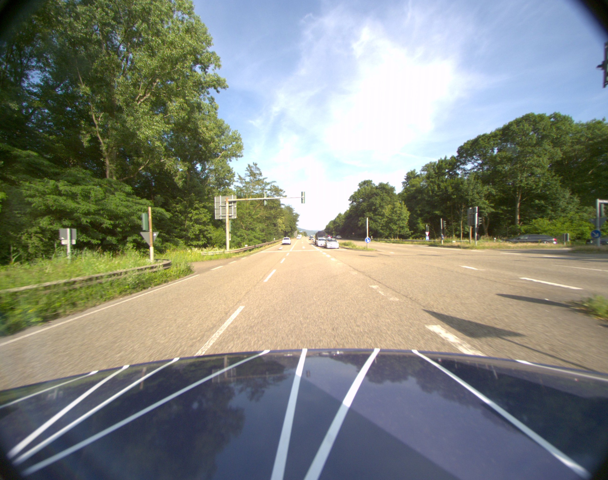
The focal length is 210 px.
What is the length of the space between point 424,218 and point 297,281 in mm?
56267

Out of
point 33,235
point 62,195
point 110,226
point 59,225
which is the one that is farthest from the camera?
point 110,226

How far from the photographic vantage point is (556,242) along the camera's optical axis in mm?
20835

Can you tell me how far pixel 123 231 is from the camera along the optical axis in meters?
21.7

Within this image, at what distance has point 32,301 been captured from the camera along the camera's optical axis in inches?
177

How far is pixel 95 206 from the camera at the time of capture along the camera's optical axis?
18.5 m

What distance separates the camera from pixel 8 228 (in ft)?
46.9

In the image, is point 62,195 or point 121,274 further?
point 62,195

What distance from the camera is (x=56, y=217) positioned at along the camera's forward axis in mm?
16919

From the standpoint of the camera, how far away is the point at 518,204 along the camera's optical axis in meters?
43.0

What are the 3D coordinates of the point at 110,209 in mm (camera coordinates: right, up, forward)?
(-17327, 2927, 18977)

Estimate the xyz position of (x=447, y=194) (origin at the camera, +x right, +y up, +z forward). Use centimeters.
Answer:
(3086, 1030, 4619)

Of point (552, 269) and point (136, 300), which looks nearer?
point (136, 300)

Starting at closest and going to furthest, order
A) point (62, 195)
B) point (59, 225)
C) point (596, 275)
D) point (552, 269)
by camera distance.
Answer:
point (596, 275) < point (552, 269) < point (59, 225) < point (62, 195)

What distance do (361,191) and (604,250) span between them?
59.0 m

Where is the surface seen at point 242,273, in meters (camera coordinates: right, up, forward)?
(-3.20, -1.59, 10.93)

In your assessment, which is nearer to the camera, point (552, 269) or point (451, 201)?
point (552, 269)

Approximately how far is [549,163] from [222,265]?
66083 millimetres

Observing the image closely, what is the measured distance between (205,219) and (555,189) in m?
59.7

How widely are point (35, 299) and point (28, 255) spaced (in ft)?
57.5

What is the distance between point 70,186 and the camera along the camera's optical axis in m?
18.2

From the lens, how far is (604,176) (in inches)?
1463

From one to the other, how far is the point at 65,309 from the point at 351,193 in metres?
75.0
